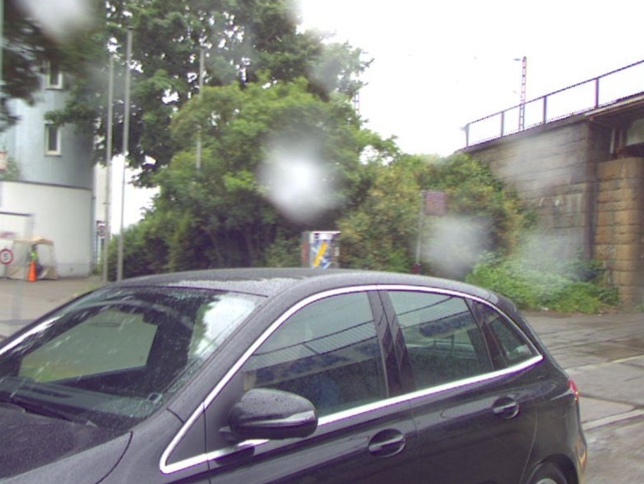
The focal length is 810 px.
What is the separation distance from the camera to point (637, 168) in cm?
2706

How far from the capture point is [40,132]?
34127 millimetres

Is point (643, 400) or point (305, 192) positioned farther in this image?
point (305, 192)

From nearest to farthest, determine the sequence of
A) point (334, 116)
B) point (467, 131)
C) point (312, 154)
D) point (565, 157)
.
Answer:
point (312, 154) < point (334, 116) < point (565, 157) < point (467, 131)

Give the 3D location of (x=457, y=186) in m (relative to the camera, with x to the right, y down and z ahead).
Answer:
(3.29, -1.33, 21.56)

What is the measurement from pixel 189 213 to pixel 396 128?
720cm

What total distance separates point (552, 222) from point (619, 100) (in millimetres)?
5268

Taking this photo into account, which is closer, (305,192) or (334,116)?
(305,192)

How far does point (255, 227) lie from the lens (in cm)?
2113

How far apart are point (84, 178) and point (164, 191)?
1670 cm

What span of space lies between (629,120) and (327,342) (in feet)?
88.4

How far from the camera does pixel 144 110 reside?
28367 millimetres

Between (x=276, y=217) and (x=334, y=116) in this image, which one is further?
(x=334, y=116)

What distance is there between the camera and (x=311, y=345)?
3.58 metres

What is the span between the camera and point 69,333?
3660 mm

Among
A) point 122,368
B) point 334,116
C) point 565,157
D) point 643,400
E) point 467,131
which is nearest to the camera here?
point 122,368

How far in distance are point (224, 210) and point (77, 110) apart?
1355cm

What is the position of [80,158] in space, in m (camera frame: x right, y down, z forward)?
(-10.74, -3.62, 34.90)

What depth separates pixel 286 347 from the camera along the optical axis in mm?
3429

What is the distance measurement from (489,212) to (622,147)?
937 centimetres

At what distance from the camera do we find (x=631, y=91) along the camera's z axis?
27000mm

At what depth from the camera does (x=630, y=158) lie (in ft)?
89.5

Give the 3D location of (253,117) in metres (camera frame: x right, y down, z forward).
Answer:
(-1.72, -2.91, 19.81)
